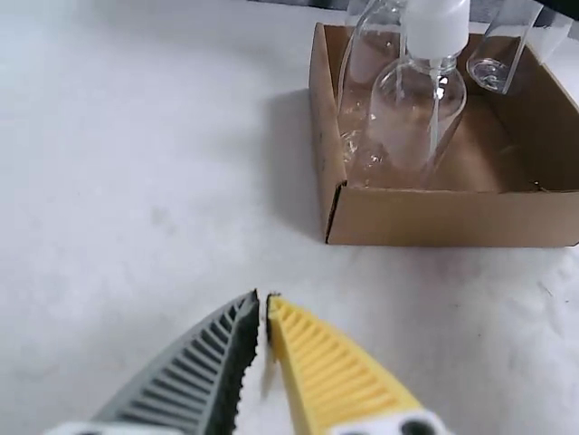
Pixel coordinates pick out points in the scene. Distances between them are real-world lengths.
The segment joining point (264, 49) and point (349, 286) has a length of 258 mm.
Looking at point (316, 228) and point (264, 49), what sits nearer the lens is point (316, 228).
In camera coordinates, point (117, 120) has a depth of 320 mm.
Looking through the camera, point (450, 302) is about 241 mm away.
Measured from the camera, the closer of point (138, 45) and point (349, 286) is point (349, 286).
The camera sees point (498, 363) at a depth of 223 mm.
